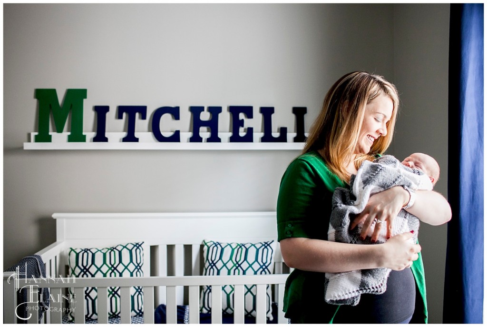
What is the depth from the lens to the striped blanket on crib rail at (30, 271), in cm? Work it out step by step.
Edge pixels: (25, 257), (39, 320)
True size parallel to the image plane ≈ 26.7 cm
Apparent size = √((39 - 25)² + (320 - 257)²) = 65 px
Focal length ≈ 400 px
Depth = focal length × true size / apparent size = 400 × 26.7 / 65 = 164.3 cm
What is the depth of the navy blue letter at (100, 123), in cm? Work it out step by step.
Edge pixels: (101, 105), (100, 142)
True size parallel to the image plane ≈ 20.3 cm
Apparent size = √((101 - 100)² + (142 - 105)²) = 37 px
Depth = focal length × true size / apparent size = 400 × 20.3 / 37 = 219.5 cm
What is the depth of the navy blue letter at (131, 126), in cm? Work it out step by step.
Edge pixels: (131, 105), (131, 142)
True size parallel to the image plane ≈ 20.3 cm
Apparent size = 142 - 105 = 37 px
Depth = focal length × true size / apparent size = 400 × 20.3 / 37 = 219.5 cm
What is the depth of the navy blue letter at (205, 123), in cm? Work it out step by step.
Edge pixels: (208, 106), (208, 142)
True size parallel to the image plane ≈ 20.0 cm
Apparent size = 142 - 106 = 36 px
Depth = focal length × true size / apparent size = 400 × 20.0 / 36 = 222.2 cm
